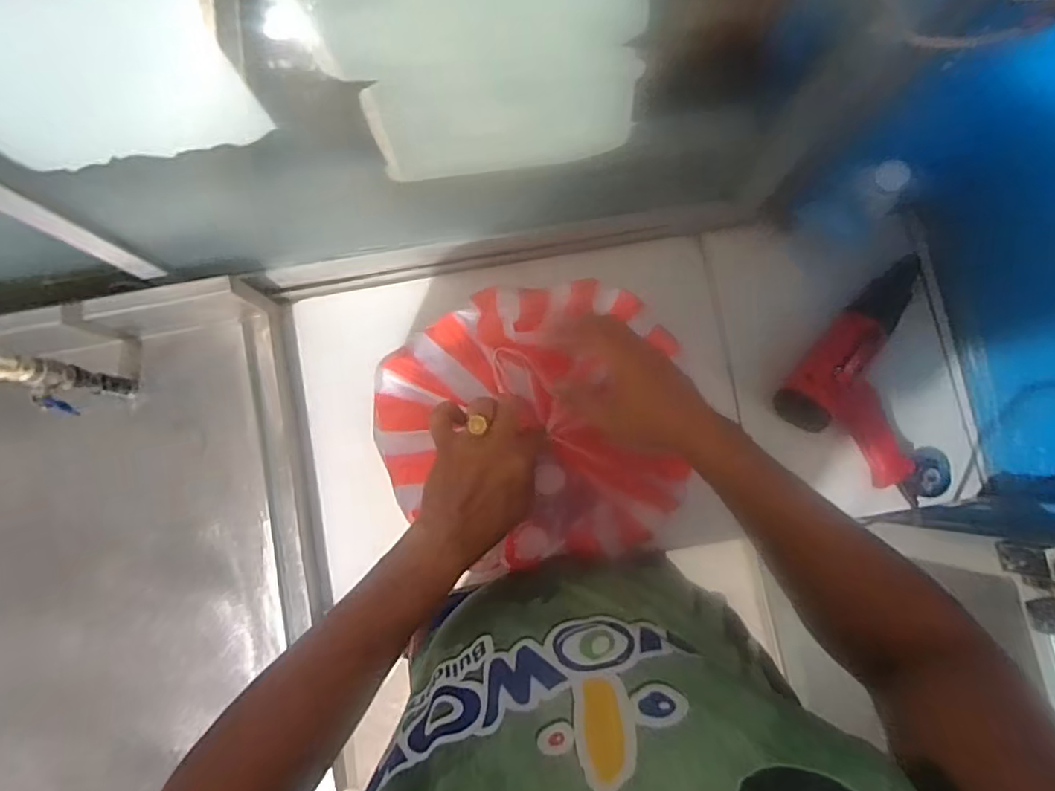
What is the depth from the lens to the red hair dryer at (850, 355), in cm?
74.5
